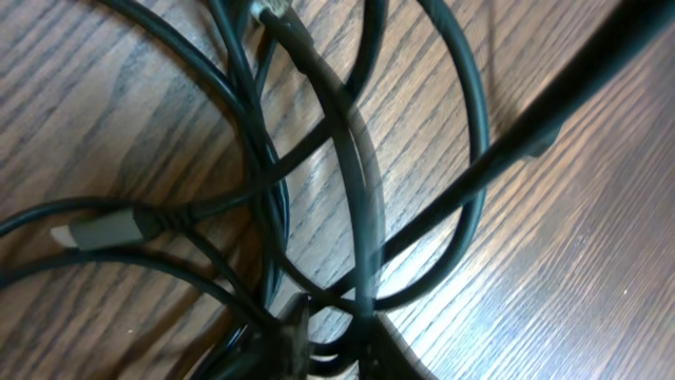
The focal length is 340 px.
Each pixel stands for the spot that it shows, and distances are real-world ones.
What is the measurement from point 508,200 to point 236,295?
0.411ft

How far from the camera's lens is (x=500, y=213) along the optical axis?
0.519 ft

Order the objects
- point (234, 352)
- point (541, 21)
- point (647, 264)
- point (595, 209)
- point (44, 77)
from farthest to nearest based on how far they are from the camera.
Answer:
point (647, 264), point (595, 209), point (541, 21), point (234, 352), point (44, 77)

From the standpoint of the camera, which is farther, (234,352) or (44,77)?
(234,352)

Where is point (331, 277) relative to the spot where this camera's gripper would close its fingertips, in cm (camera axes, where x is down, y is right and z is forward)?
(0.0, -0.2, 4.0)

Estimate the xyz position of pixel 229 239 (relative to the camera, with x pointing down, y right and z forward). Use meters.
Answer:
(0.017, -0.038, 0.120)

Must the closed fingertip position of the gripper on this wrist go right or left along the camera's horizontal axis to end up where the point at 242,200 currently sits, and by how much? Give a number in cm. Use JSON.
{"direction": "left", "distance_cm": 3.2}

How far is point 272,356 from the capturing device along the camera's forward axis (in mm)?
61

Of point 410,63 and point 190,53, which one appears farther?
point 410,63

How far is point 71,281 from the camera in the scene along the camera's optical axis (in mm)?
106

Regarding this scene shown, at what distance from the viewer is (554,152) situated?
16.3 centimetres

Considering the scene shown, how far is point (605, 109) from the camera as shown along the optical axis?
16.9cm

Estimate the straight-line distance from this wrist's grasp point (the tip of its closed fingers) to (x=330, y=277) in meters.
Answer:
0.040

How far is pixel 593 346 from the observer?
200 millimetres

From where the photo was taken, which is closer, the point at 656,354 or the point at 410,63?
the point at 410,63

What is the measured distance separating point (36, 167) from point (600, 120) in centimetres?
23.1

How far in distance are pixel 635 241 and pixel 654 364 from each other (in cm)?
9.8

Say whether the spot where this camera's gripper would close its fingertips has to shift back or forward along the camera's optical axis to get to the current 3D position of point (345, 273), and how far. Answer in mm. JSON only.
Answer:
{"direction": "forward", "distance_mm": 42}

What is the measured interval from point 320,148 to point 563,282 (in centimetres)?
15.3

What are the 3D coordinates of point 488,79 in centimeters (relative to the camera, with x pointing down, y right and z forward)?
(-4.7, 6.3, 14.3)

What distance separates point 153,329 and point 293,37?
0.109m

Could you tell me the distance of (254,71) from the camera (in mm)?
113

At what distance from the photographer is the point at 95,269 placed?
0.108 meters

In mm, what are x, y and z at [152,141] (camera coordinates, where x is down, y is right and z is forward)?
(-15, -58, 107)

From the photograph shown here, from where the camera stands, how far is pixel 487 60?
14.1 centimetres

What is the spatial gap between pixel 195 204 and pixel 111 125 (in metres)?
0.034

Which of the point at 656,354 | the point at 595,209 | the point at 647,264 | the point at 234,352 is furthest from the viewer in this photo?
the point at 656,354
